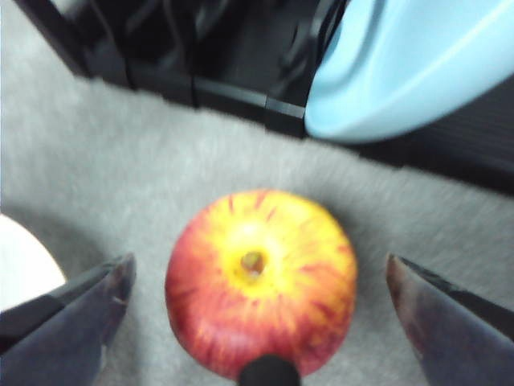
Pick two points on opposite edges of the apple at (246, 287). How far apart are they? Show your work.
Actual size ≈ 6.5 cm
Opposite edges: (165, 287), (356, 287)
Apparent size = 356 - 165 = 191 px
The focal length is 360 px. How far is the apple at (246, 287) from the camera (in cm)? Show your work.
Distance = focal length * actual size / apparent size = 360 * 6.5 / 191 = 12.3 cm
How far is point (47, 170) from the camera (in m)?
0.220
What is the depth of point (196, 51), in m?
0.212
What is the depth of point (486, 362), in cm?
8.5
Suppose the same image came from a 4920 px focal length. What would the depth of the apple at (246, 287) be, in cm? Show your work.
Distance = focal length * actual size / apparent size = 4920 * 6.5 / 191 = 167.4 cm
